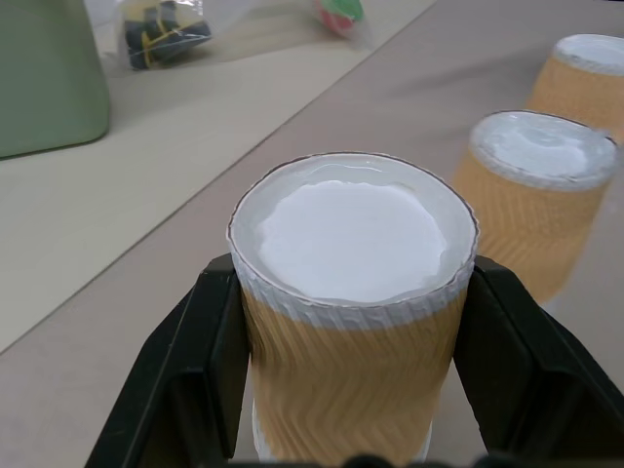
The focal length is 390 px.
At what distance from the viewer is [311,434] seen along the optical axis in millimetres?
80

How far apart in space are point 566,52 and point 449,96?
14.7 centimetres

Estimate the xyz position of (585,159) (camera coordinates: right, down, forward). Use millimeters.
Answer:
(104, -30, 144)

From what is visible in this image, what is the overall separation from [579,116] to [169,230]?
9.91 inches

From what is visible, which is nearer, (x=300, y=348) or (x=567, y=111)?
(x=300, y=348)

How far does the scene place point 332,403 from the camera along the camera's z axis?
7.4 centimetres

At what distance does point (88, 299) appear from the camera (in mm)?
203

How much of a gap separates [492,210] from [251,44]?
0.397m

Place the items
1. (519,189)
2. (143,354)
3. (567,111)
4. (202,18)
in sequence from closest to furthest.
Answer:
(143,354), (519,189), (567,111), (202,18)

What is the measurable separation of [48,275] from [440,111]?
1.049 ft

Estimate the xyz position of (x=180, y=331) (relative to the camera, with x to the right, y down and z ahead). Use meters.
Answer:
(-0.022, 0.016, 0.064)

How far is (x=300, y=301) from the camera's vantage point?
0.065 metres

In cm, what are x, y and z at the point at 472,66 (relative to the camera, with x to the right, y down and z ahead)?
(17.3, -18.4, 41.1)

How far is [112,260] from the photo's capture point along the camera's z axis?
0.222 meters

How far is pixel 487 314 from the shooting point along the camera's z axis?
72 millimetres

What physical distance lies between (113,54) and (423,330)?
0.525 meters

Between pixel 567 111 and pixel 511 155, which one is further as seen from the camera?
pixel 567 111

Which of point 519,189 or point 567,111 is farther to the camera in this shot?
point 567,111

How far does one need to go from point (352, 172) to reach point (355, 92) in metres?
0.301

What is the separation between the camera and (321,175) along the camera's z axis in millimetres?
98

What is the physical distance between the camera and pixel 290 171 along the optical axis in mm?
98

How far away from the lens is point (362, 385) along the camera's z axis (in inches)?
2.80

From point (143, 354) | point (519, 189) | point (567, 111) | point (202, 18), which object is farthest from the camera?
point (202, 18)
